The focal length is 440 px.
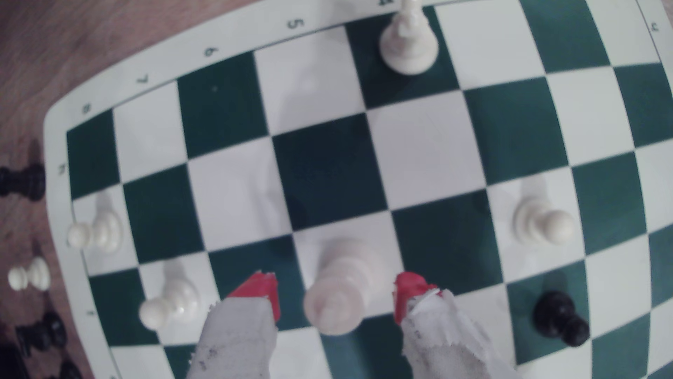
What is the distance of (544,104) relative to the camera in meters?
0.154

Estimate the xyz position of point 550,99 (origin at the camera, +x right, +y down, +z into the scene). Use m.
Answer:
(0.079, -0.040, 0.154)

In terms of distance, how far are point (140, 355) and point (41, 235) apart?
9.1 cm

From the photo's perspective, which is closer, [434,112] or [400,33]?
[400,33]

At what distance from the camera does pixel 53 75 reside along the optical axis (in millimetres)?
177

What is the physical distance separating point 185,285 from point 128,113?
8.3cm

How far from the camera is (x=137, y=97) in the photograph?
0.170 metres

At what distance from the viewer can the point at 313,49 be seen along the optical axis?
163 millimetres

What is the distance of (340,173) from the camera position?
0.162 m

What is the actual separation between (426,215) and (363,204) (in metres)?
0.024

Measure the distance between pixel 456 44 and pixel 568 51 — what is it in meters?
0.051

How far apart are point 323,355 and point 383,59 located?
118 millimetres

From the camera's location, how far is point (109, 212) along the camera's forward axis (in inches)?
6.63

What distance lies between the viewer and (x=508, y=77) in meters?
0.155

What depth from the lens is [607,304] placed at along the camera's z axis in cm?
15.2

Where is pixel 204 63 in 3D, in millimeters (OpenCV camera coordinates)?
(-64, -58, 167)

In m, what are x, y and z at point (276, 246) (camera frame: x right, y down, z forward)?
(-0.030, 0.018, 0.164)

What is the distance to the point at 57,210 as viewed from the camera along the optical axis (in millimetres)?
176

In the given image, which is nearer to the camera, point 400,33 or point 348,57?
point 400,33

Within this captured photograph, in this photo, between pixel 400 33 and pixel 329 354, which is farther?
pixel 329 354
